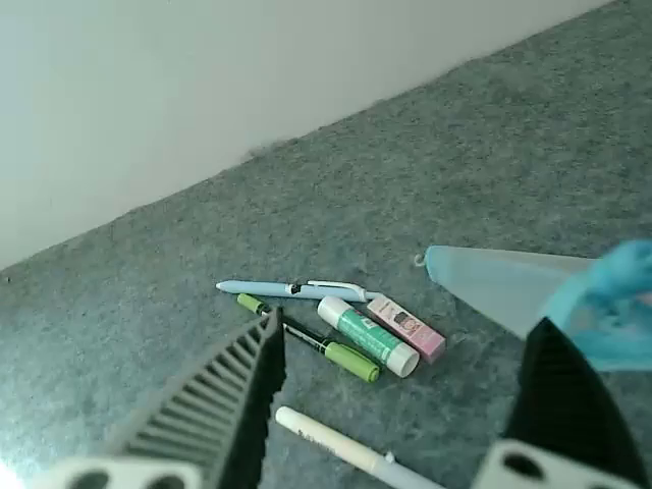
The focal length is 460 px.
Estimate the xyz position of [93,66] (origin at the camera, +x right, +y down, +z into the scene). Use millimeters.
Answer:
(-220, -171, 438)

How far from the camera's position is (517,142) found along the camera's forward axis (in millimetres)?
384

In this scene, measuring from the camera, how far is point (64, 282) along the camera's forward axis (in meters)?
0.444

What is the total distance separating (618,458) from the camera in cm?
7.1

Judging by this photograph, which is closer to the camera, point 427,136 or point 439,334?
point 439,334

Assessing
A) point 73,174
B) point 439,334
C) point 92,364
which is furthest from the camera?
point 73,174

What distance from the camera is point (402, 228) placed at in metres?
0.360

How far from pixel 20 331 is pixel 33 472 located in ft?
0.465

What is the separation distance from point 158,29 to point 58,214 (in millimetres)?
223

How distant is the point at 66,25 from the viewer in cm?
40.8

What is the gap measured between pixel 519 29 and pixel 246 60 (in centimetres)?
33.5

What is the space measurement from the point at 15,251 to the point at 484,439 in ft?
1.651

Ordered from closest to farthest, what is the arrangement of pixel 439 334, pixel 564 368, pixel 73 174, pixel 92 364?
1. pixel 564 368
2. pixel 439 334
3. pixel 92 364
4. pixel 73 174

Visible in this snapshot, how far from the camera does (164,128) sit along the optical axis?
1.626 feet

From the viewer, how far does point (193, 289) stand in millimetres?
386

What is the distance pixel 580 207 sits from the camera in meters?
0.329

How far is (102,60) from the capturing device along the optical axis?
1.436 feet

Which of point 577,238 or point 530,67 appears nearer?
point 577,238

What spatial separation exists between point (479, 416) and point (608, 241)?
148mm

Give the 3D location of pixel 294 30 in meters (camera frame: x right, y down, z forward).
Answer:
(-0.032, -0.231, 0.490)

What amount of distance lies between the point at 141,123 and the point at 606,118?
0.436 meters

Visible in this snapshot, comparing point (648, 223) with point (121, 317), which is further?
point (121, 317)

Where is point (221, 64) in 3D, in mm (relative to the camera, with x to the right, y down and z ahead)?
(-108, -190, 481)
